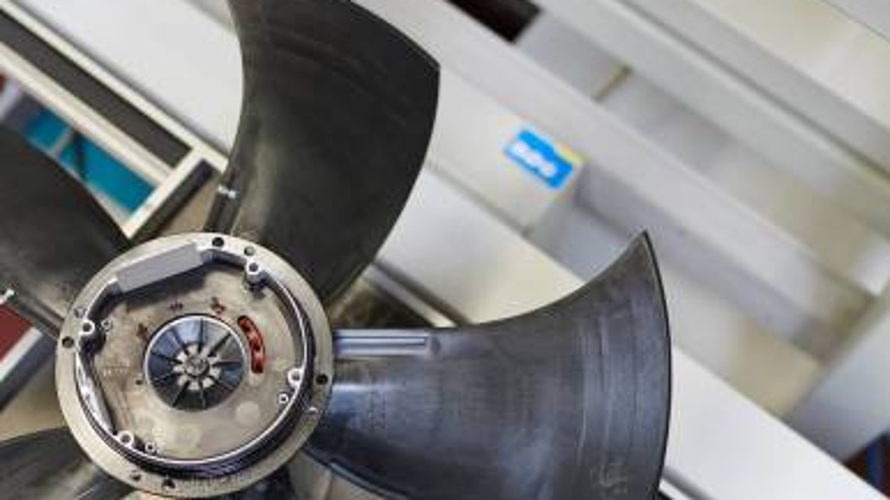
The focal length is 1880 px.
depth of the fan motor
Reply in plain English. By my estimate, the fan motor is 1.26 m from the camera.
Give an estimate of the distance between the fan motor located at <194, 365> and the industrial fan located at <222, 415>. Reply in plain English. Between the fan motor located at <194, 365> and the industrial fan located at <222, 415>, the distance is 0.04 m.
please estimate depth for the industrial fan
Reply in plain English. In this image, the depth of the industrial fan is roughly 1.25 m.
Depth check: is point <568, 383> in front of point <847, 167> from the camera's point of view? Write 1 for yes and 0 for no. 1
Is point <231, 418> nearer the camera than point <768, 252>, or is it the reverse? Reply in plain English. Comparing point <231, 418> and point <768, 252>, the smaller distance from the camera belongs to point <231, 418>.
